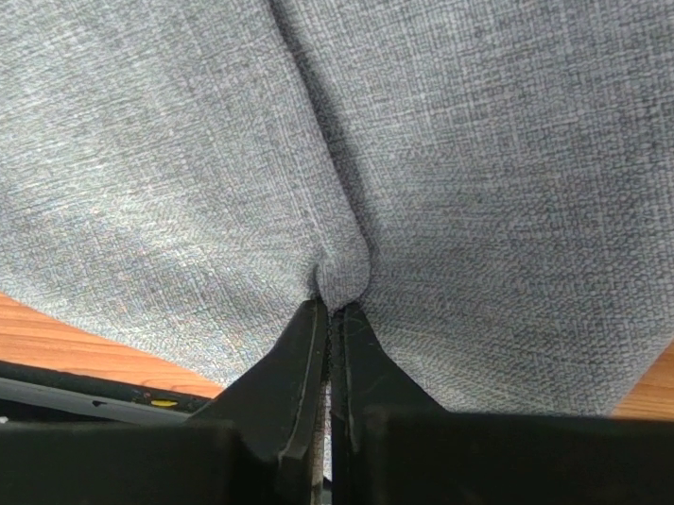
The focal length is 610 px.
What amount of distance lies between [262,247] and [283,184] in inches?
0.70

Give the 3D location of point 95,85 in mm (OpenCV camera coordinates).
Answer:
(-50, -35, 126)

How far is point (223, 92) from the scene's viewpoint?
0.12 meters

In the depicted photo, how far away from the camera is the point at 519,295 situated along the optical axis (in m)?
0.12

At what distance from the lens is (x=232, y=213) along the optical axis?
0.13 metres

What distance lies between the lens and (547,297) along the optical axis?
0.11 m

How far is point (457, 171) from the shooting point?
0.11 metres

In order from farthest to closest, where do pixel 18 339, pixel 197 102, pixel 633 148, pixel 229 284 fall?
pixel 18 339
pixel 229 284
pixel 197 102
pixel 633 148

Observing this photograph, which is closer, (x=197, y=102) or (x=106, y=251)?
(x=197, y=102)

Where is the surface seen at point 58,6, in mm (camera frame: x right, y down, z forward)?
(-55, -49, 118)

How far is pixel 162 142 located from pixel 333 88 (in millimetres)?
40

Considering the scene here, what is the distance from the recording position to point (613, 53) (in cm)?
9.4

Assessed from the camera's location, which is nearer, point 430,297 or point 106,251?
point 430,297

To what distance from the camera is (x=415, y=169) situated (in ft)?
0.38

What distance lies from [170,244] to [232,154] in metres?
0.03

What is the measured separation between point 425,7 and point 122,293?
0.333 feet

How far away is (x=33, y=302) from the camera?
0.542 feet

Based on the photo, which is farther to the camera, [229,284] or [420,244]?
[229,284]

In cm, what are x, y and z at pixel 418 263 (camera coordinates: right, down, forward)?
(1.7, 0.2, 12.6)

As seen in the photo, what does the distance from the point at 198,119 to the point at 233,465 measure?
3.72 inches

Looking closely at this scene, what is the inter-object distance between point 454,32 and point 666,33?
32 mm

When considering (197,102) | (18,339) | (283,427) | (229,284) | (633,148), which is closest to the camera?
(283,427)

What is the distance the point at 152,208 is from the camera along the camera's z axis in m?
0.14
